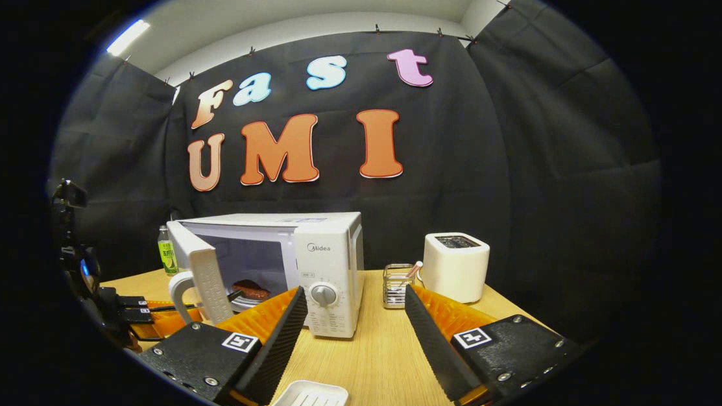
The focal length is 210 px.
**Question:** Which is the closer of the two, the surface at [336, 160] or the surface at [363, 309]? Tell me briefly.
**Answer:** The surface at [363, 309].

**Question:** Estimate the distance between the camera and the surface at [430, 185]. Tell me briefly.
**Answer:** 72.7 centimetres from the camera.

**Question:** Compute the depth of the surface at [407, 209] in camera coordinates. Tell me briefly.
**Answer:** Approximately 73.6 centimetres.

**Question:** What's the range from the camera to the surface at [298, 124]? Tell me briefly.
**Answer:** 74.7 centimetres or so.

